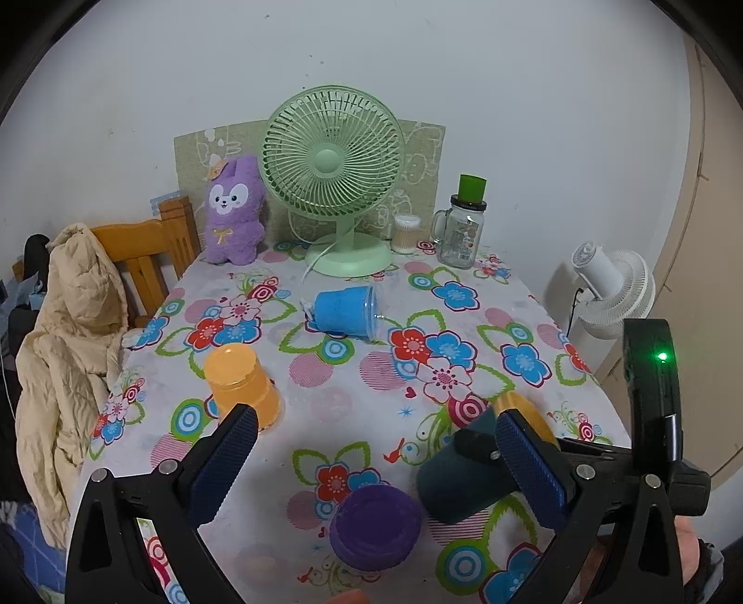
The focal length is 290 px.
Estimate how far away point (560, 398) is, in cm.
31.9
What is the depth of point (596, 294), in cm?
63.0
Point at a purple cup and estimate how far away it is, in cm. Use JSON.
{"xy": [375, 528], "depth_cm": 14.2}
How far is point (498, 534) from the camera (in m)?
0.194
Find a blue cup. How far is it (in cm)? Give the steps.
Location: (346, 312)
Endpoints: (343, 335), (345, 288)
Span in the image = sqrt((345 - 343)**2 + (335 - 288)**2) = 47 px
Physical span ~ 6.1 cm
Distance from the camera = focal length * physical span / span in the image = 290 * 6.1 / 47 = 37.6 cm
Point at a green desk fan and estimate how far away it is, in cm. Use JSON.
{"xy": [332, 181], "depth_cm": 37.1}
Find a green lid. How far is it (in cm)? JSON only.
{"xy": [472, 189], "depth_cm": 47.8}
